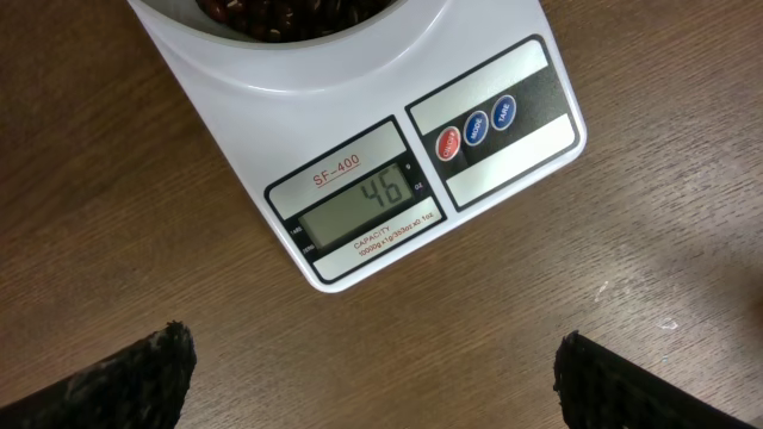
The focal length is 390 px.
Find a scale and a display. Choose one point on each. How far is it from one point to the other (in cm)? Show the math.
Scale: at (390, 123), depth ≈ 17.2 cm
Display: at (379, 192), depth ≈ 18.0 cm
Offset across the image ≈ 3.1 cm
Depth offset = 18.0 - 17.2 = 0.8 cm
Distance = √(offset across the image² + depth offset²) = √(3.1² + 0.8²) = 3.2 cm
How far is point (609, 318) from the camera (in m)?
0.217
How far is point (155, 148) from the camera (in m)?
0.190
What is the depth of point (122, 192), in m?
0.192
